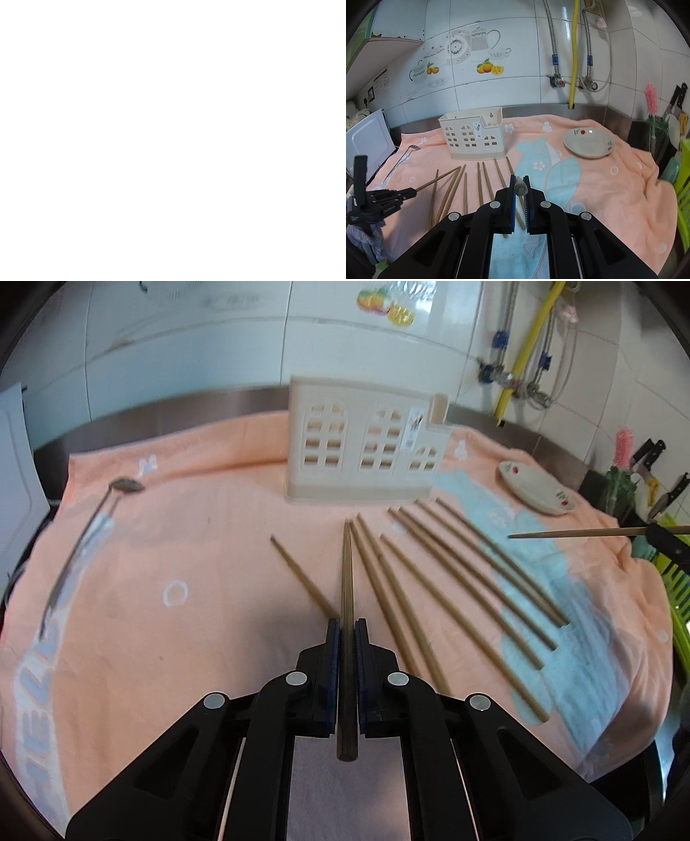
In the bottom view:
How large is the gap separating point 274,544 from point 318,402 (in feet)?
0.461

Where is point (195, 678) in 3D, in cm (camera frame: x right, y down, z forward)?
(-10.0, 7.8, 14.1)

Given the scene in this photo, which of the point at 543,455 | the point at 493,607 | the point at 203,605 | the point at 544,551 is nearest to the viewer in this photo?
the point at 203,605

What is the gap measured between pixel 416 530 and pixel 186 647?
249mm

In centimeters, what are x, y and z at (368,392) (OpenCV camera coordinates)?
(2.0, -15.9, 21.8)

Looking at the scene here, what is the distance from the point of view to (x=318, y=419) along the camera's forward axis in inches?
9.17

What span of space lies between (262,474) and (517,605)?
1.133 feet

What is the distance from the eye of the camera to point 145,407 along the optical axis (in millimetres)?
249

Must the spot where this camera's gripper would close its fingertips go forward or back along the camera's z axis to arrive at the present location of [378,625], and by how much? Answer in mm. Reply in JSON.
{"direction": "forward", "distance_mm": 66}

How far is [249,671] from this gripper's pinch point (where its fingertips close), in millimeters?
79

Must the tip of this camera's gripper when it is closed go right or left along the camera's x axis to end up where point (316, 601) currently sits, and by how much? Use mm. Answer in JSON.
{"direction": "left", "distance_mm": 24}

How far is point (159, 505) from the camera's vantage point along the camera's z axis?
257 mm

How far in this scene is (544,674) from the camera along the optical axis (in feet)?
0.564

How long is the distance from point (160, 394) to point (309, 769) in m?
0.469

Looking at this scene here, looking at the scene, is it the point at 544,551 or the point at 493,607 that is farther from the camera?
the point at 544,551

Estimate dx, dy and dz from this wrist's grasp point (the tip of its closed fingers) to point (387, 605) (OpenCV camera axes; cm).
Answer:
(3.2, 0.2, 8.0)

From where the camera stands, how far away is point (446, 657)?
0.594 ft

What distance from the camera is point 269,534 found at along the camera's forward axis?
0.251 m

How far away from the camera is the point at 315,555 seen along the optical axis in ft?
0.787

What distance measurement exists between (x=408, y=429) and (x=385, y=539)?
12.2cm

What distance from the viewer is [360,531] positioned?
27.5 centimetres

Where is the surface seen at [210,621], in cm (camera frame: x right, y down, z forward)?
(-10.2, 4.6, 17.4)

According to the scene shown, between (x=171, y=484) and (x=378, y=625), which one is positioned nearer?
(x=378, y=625)

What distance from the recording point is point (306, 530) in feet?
0.862

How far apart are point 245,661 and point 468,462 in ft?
1.702

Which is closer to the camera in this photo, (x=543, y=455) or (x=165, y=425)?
(x=165, y=425)

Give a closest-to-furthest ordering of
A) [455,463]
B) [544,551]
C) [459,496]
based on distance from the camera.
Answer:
[544,551], [459,496], [455,463]
